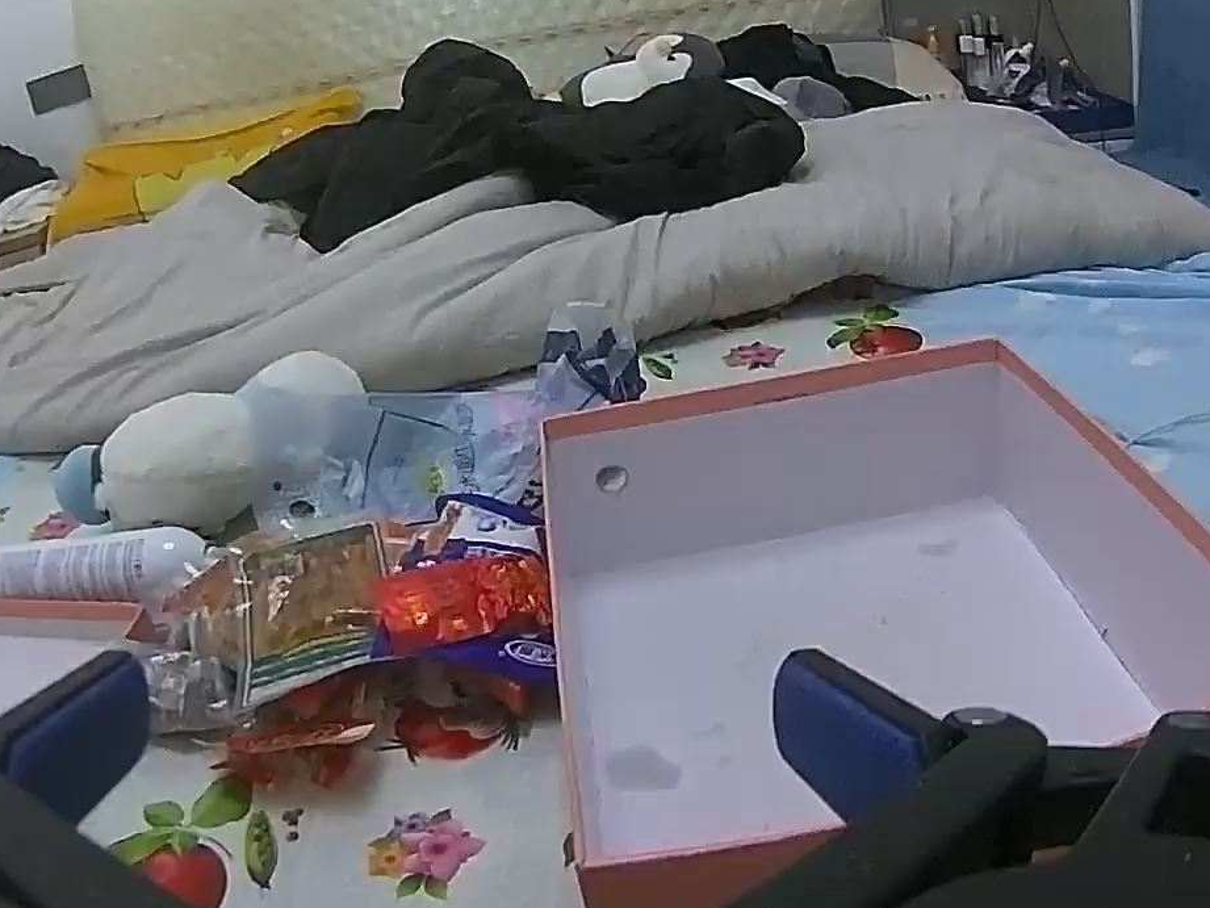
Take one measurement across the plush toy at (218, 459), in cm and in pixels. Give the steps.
True span ≈ 10.1 cm
Opposite edges: (185, 393), (243, 509)
Span in pixels = sqrt((243 - 185)^2 + (509 - 393)^2) = 130 px
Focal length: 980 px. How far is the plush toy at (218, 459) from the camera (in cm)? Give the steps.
Depth = focal length * true span / span in pixels = 980 * 10.1 / 130 = 76.1 cm
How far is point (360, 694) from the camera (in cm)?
53.7
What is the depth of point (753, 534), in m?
0.613
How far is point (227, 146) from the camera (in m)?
1.941
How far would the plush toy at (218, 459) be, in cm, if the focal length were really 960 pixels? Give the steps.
Depth = focal length * true span / span in pixels = 960 * 10.1 / 130 = 74.6 cm
